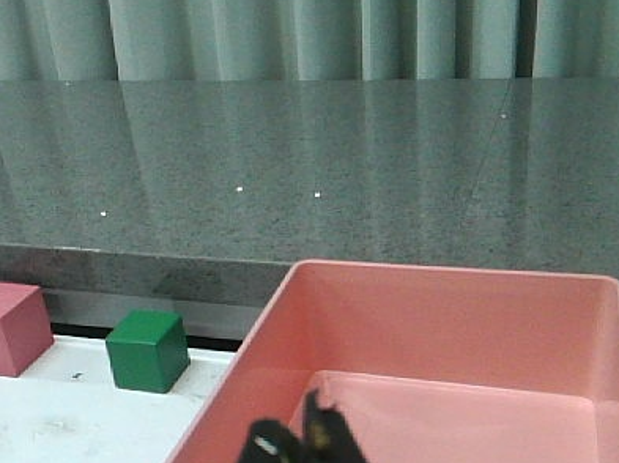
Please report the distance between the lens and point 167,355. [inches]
Estimated at 25.0 inches.
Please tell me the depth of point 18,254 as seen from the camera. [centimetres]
Roughly 70.7 centimetres from the viewpoint.
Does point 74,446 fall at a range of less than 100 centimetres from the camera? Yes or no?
yes
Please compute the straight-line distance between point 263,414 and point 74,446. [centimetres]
It comes to 16.0 centimetres.
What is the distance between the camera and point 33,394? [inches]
Roughly 25.5 inches from the viewpoint.
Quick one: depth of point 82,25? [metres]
Approximately 1.344 metres.
